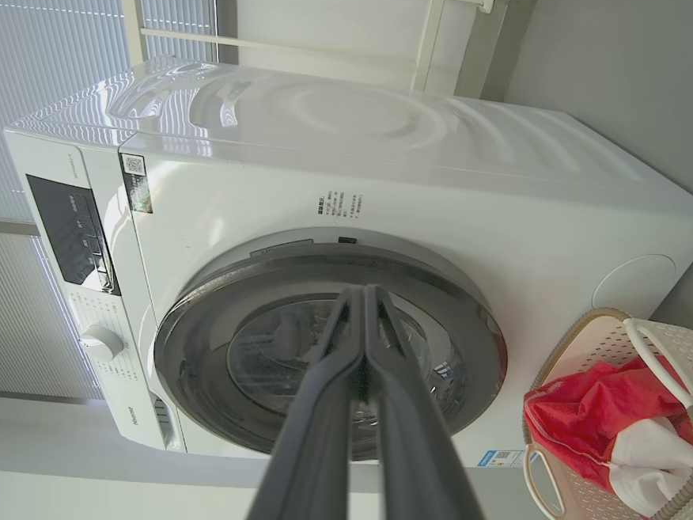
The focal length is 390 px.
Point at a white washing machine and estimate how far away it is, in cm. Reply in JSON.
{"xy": [241, 188], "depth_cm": 41.0}
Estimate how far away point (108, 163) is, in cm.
39.2
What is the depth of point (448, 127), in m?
0.614
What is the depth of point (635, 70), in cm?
63.2
